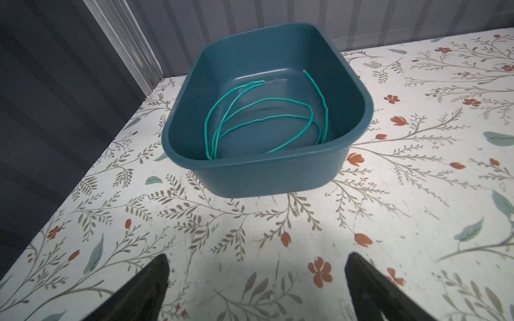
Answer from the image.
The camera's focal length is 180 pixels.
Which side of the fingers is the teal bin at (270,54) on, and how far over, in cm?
2.4 centimeters to the right, more or less.
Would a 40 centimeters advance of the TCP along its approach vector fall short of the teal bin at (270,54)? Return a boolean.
False
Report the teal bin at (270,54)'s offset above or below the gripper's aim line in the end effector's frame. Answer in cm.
Shift 10.1 centimeters up.
